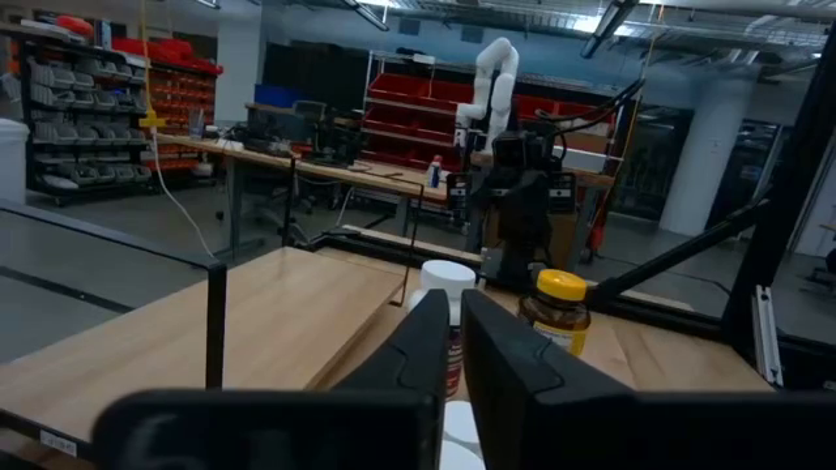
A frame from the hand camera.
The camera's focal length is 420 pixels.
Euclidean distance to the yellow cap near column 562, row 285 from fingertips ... 33 cm
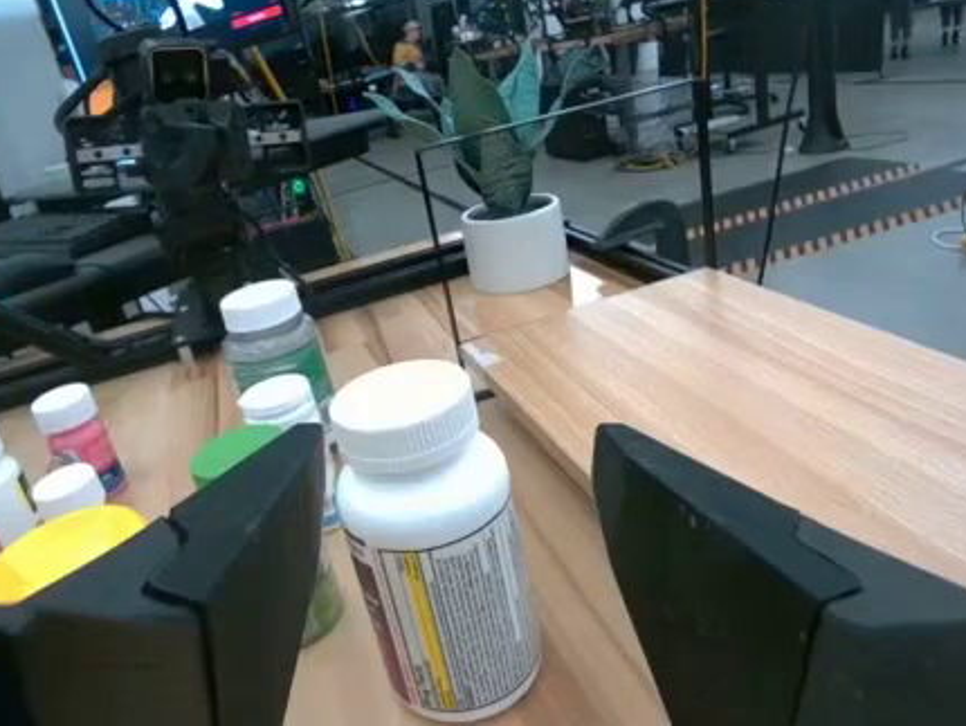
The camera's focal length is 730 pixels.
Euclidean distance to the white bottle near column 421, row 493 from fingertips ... 14 cm
